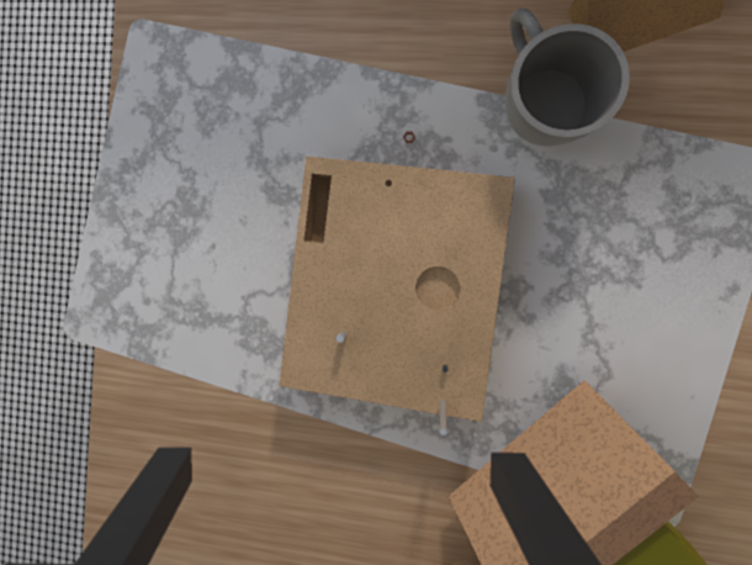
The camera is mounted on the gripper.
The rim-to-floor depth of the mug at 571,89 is 3 in.
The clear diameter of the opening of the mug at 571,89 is 3 in.
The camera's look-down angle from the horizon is 82 degrees.
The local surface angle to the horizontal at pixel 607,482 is 59 degrees.
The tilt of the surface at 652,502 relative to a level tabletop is 31 degrees.
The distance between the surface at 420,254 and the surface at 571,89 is 7 in.
